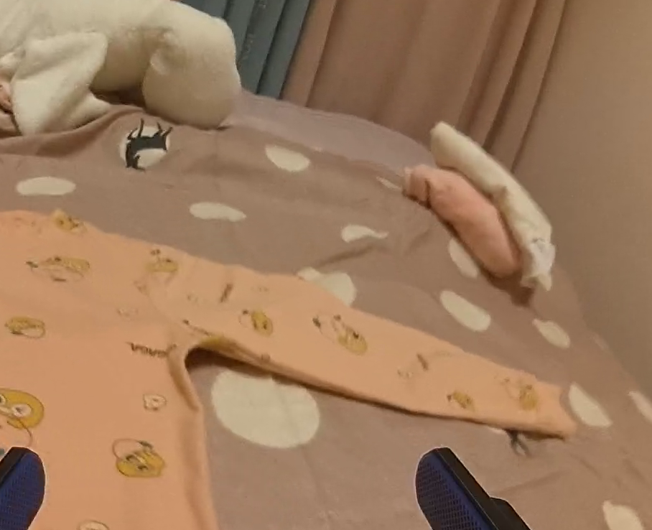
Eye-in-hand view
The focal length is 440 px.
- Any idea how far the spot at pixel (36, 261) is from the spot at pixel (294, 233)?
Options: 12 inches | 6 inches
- 12 inches
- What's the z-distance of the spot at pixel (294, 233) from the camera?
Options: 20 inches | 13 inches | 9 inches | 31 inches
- 20 inches
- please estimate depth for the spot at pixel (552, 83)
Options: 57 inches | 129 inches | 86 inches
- 57 inches
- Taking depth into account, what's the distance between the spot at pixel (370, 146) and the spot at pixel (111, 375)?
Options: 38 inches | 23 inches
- 38 inches
